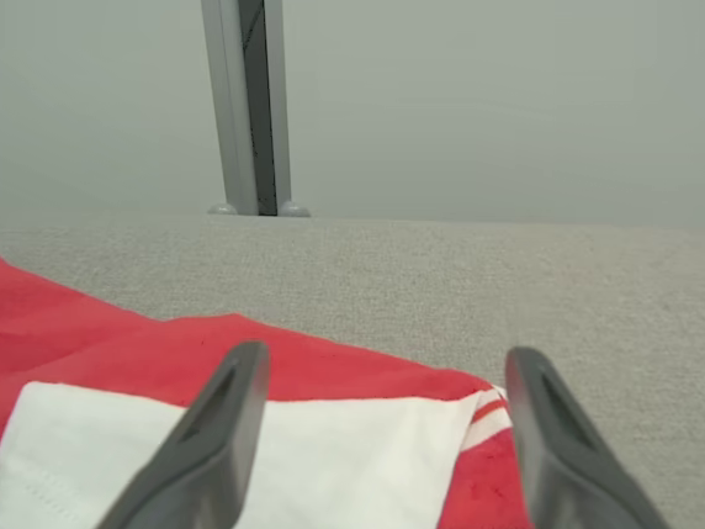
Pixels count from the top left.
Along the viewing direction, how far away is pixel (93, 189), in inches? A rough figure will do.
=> 29 inches
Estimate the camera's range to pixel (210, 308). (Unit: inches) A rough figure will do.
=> 12 inches
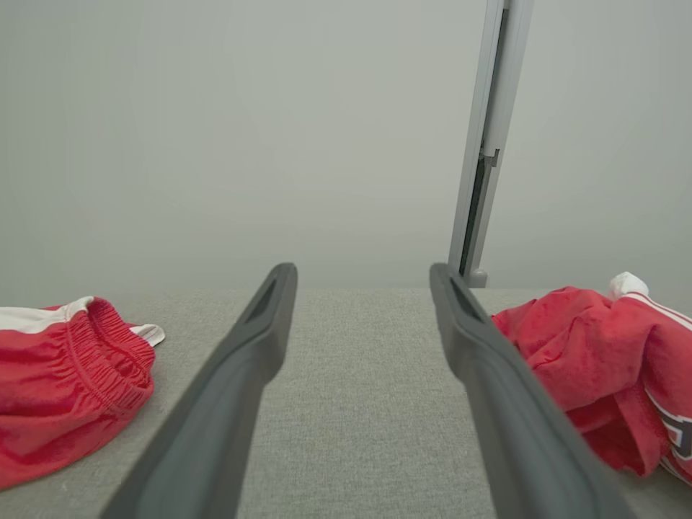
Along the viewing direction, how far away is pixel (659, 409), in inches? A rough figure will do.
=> 7 inches
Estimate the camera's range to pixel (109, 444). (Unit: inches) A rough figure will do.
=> 10 inches
